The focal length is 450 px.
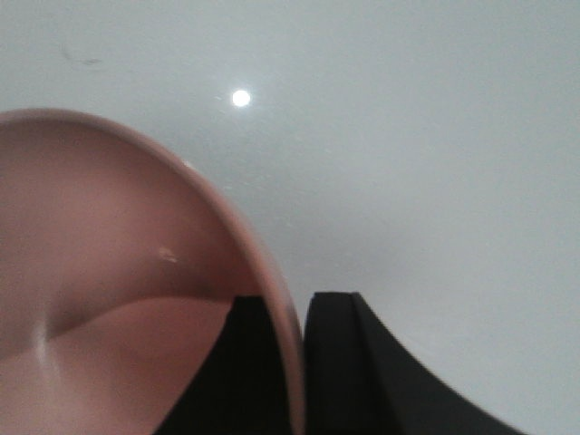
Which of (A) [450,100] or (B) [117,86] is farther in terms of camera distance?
(B) [117,86]

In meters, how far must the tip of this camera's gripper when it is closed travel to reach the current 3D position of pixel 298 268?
0.13

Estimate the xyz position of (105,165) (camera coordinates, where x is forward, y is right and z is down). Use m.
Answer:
(0.136, -0.055, -0.013)

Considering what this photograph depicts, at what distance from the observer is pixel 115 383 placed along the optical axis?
153 mm

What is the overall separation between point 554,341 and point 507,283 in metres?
0.04

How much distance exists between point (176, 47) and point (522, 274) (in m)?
0.26

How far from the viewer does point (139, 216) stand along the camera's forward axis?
0.485 ft

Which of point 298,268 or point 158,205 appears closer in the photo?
point 158,205

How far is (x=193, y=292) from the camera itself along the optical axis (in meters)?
0.15

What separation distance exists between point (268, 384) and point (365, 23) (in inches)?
10.55

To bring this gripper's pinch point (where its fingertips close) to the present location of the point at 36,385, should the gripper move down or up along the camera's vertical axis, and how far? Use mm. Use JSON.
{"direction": "down", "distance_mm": 28}

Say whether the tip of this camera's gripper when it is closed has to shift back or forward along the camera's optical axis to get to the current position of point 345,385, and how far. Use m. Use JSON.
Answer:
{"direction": "back", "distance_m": 0.034}

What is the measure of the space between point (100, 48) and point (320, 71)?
0.16 m

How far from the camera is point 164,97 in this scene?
0.972ft

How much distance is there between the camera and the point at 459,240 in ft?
0.82

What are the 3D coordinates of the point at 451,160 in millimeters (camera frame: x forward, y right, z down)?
(262, 96, -27)

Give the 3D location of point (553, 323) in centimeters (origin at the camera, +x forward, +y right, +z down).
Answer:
(23.3, 13.7, 6.1)

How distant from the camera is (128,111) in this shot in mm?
297

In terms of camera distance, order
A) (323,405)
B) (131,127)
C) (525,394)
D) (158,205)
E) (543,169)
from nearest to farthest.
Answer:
1. (323,405)
2. (158,205)
3. (525,394)
4. (543,169)
5. (131,127)

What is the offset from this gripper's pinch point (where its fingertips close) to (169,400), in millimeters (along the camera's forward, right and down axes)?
(32, -42, 32)

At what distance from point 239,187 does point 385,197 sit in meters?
0.09

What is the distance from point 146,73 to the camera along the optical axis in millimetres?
303

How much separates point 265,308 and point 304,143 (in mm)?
181

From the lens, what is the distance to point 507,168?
257mm

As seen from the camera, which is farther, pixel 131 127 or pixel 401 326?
pixel 131 127

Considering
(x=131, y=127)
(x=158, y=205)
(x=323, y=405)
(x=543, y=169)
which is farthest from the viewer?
(x=131, y=127)

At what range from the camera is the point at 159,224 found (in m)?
0.15
